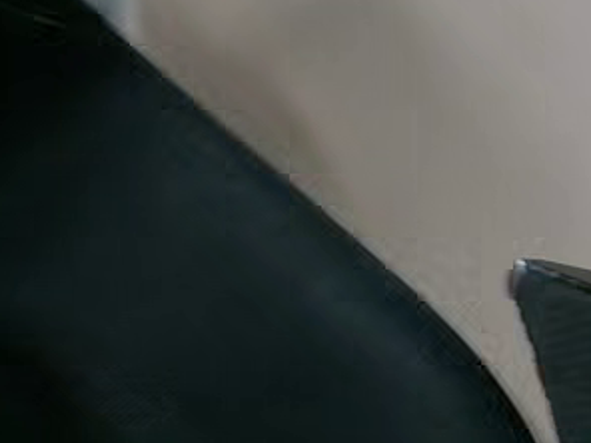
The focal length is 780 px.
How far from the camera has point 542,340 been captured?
101 millimetres

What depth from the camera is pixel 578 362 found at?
93mm

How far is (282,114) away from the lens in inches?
7.16

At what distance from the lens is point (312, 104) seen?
0.616ft

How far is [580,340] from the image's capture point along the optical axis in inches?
3.62
